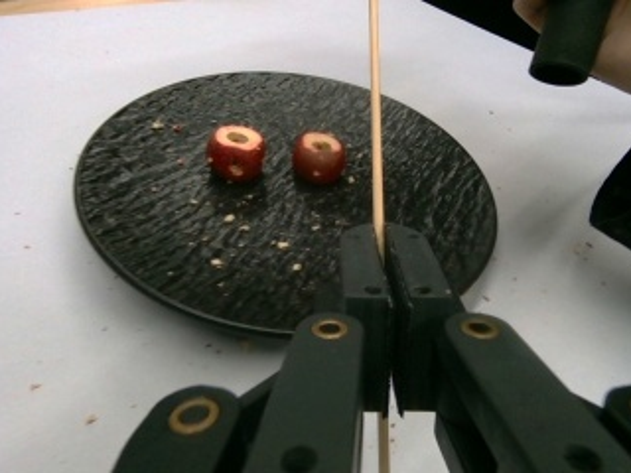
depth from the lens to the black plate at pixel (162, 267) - 0.169 m
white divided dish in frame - no
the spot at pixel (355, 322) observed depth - 0.073 m
